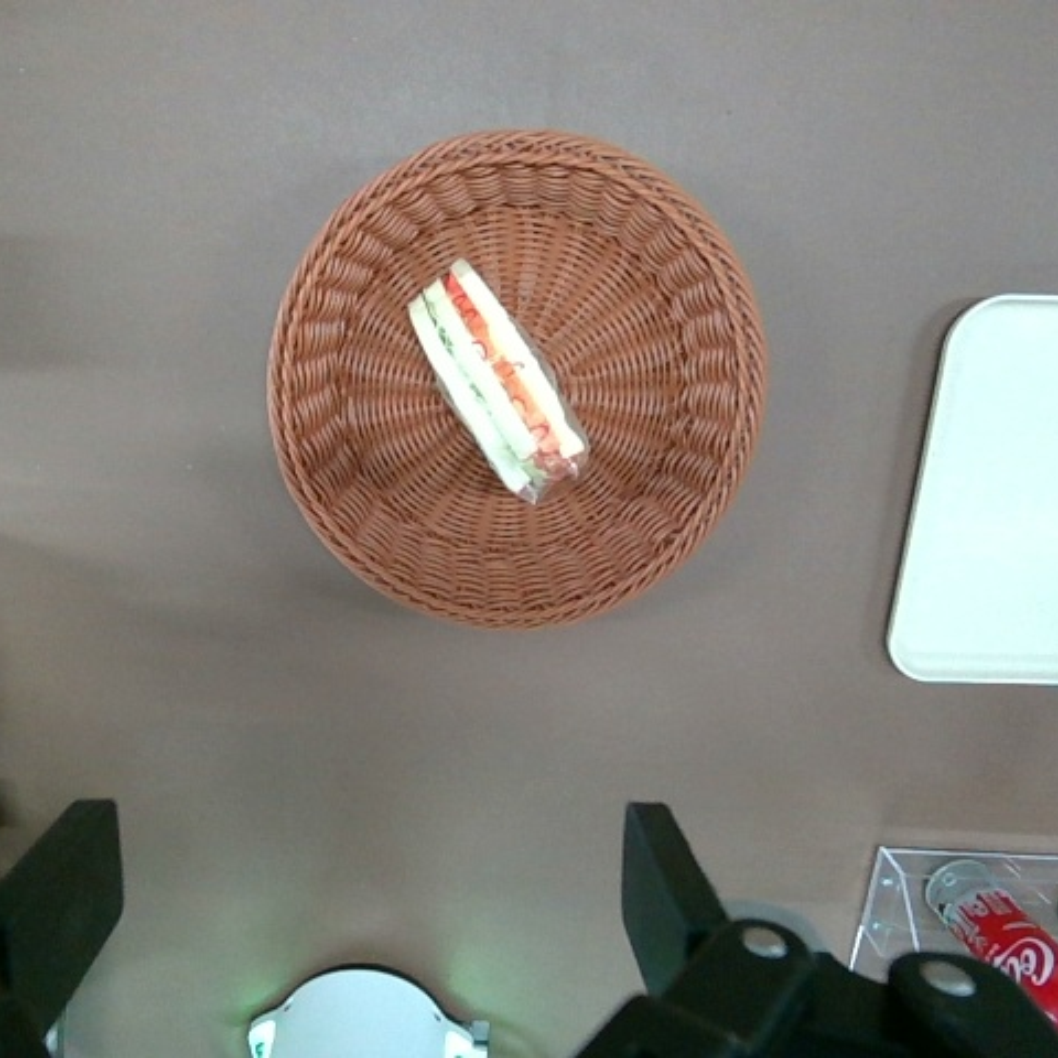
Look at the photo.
Planning a pinch grasp on the basket: how wide is it? Answer: 28.8 centimeters
Check which of the sandwich and the basket is farther from the camera. Answer: The basket
